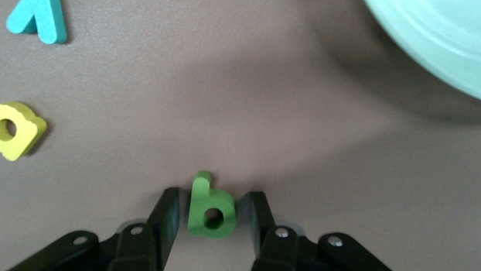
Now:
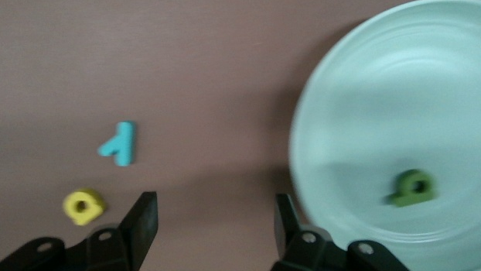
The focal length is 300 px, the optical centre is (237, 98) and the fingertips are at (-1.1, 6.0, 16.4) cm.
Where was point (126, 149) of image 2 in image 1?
[49, 14]
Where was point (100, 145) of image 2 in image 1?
[8, 12]
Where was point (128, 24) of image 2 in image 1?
out of view
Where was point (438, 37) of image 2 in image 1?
out of view
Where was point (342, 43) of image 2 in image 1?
out of view
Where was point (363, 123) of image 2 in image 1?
out of view
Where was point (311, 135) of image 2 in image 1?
out of view
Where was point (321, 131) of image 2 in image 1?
out of view
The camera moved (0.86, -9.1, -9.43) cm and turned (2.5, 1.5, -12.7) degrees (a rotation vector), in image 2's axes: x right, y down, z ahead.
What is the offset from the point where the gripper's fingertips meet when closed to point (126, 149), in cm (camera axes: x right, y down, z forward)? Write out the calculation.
Same point in image 1: (49, 14)
Lens distortion: small
Without the rotation = (49, 14) rotated by (-2.5, -1.5, 12.7) degrees = (63, -13)
Parallax in y = -13 - 149 = -162 px
Pixels from centre = -13 - 98 = -111 px
Depth = (focal length * move down - pixels from centre * move ahead) / parallax = (300 * (-9.1) - (-111) * (-9.43)) / (-162) = (-2730 - 1046.73) / (-162) = -3776.73 / (-162) = 23.3 cm
Right of the camera = (x - centre x) * depth / focal length = (126 - 237) * 23.3 / 300 = -8.6 cm
Down from the camera = (y - centre y) * depth / focal length = (149 - 98) * 23.3 / 300 = 4.0 cm
From the fingertips = (right, down, depth) - fingertips = (-8.6, 4.0, 23.3) - (-1.1, 6.0, 16.4) = (-7.5, -2.0, 6.9) cm
Between the fingers? no
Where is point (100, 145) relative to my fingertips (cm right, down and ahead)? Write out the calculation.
Same point in image 1: (8, 12)
Lens distortion: small
Without the rotation = (8, 12) rotated by (-2.5, -1.5, 12.7) degrees = (22, -25)
Parallax in y = -25 - 145 = -170 px
Pixels from centre = -25 - 98 = -123 px
Depth = (focal length * move down - pixels from centre * move ahead) / parallax = (300 * (-9.1) - (-123) * (-9.43)) / (-170) = (-2730 - 1159.89) / (-170) = -3889.89 / (-170) = 22.9 cm
Right of the camera = (x - centre x) * depth / focal length = (100 - 237) * 22.9 / 300 = -10.5 cm
Down from the camera = (y - centre y) * depth / focal length = (145 - 98) * 22.9 / 300 = 3.6 cm
From the fingertips = (right, down, depth) - fingertips = (-10.5, 3.6, 22.9) - (-1.1, 6.0, 16.4) = (-9.4, -2.4, 6.5) cm
Between the fingers? no
